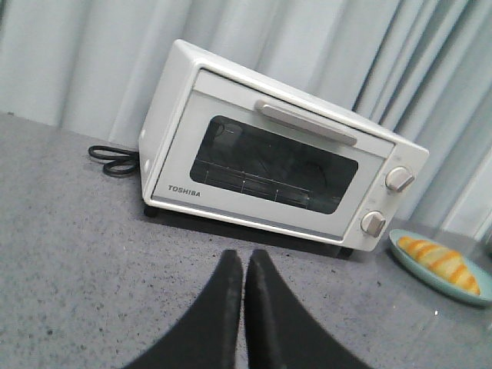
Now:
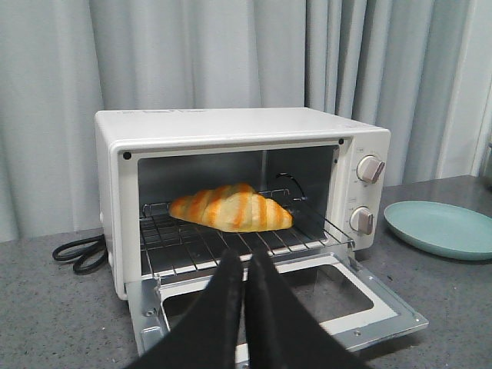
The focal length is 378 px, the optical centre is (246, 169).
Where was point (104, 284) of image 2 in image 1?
[127, 190]
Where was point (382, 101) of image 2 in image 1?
[420, 136]
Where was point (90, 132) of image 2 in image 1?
[157, 57]
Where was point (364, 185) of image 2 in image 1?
[387, 192]
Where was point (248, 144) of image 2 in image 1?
[305, 109]
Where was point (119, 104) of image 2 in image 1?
[192, 43]
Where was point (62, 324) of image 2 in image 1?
[86, 204]
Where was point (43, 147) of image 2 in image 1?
[112, 55]
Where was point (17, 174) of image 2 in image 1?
[80, 70]
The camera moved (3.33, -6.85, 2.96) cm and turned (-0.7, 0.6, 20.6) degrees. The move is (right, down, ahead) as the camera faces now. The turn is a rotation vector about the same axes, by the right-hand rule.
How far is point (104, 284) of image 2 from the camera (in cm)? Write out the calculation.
Same point in image 1: (127, 190)
Lens distortion: small
Without the rotation = (127, 190) rotated by (0.7, -0.6, -20.6) degrees = (137, 227)
Parallax in y = 227 - 284 = -57 px
Pixels from centre = 227 - 169 = 58 px
Depth = (focal length * move down - pixels from centre * move ahead) / parallax = (378 * (-6.85) - 58 * 2.96) / (-57) = (-2589.3 - 171.68) / (-57) = -2760.98 / (-57) = 48.4 cm
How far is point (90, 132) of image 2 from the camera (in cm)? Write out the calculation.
Same point in image 1: (157, 57)
Lens distortion: small
Without the rotation = (157, 57) rotated by (0.7, -0.6, -20.6) degrees = (118, 91)
Parallax in y = 91 - 132 = -41 px
Pixels from centre = 91 - 169 = -78 px
Depth = (focal length * move down - pixels from centre * move ahead) / parallax = (378 * (-6.85) - (-78) * 2.96) / (-41) = (-2589.3 - (-230.88)) / (-41) = -2358.42 / (-41) = 57.5 cm
